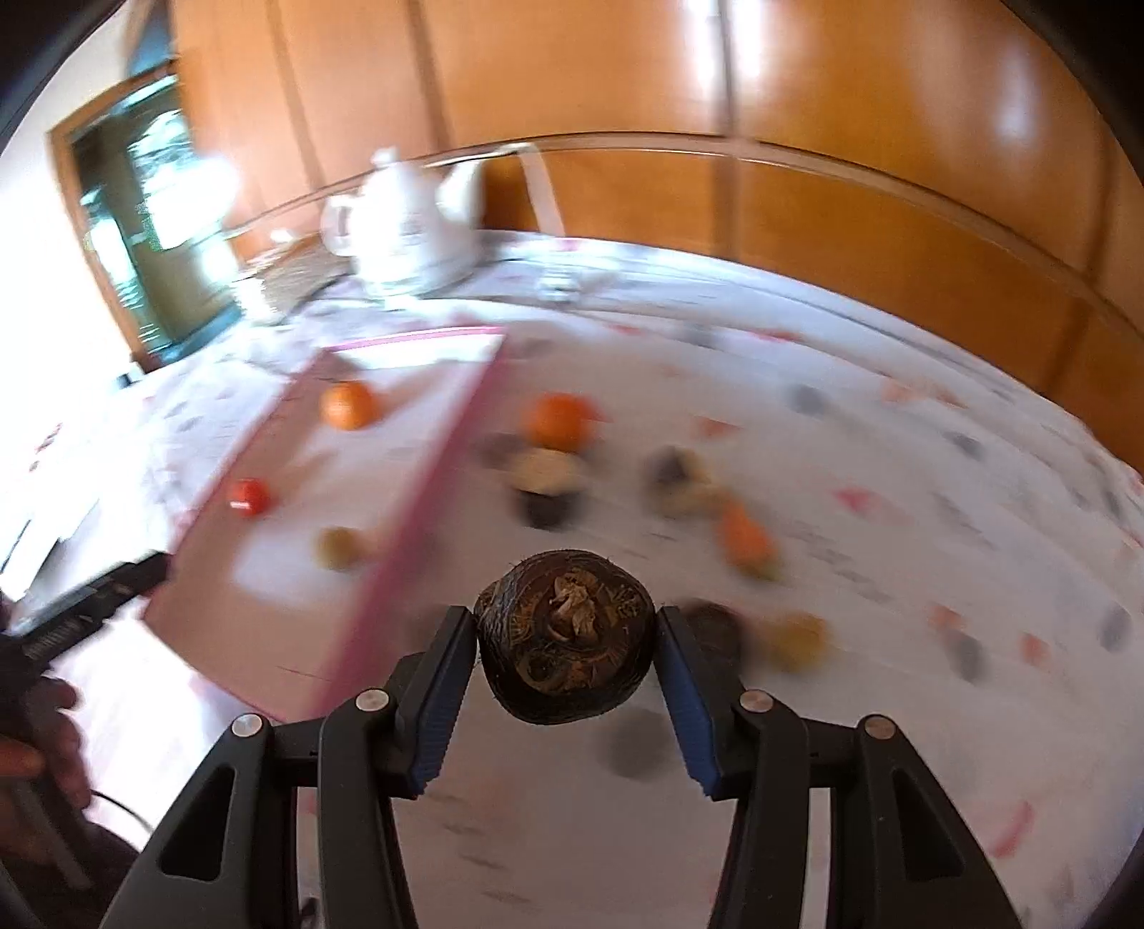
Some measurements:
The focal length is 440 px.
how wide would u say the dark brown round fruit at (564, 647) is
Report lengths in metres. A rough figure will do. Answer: 0.05 metres
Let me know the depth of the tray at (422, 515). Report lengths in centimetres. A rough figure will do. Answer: 23 centimetres
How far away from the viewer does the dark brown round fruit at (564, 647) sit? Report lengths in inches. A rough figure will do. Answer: 4 inches
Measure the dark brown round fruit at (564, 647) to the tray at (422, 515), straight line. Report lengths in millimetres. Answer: 149 millimetres
